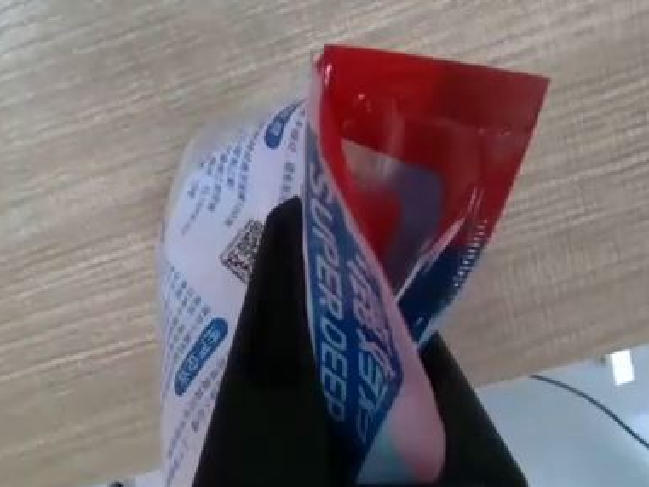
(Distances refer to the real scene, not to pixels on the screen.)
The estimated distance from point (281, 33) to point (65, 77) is 7.2 centimeters.
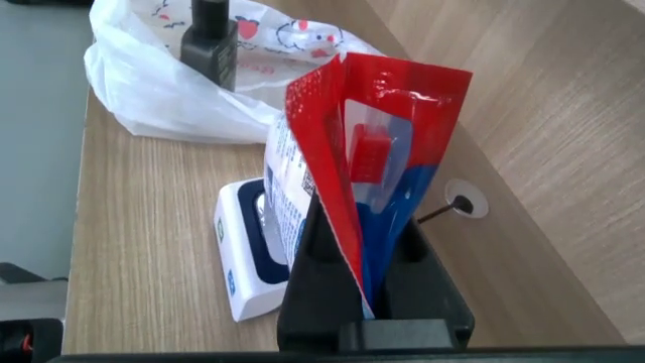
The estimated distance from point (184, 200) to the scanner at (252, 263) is 11.6 centimeters.
